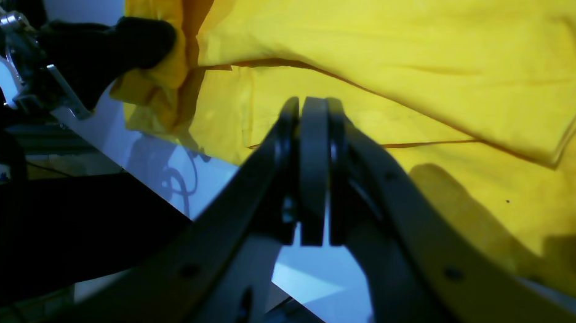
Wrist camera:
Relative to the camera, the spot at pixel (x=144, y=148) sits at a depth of 0.46 m.
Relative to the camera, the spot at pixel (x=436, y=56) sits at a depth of 0.18 m.
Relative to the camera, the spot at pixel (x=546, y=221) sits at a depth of 0.15 m.
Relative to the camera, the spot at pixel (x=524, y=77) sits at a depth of 0.15 m.
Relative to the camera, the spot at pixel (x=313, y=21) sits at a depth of 0.23 m.
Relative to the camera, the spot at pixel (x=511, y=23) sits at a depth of 0.15 m.
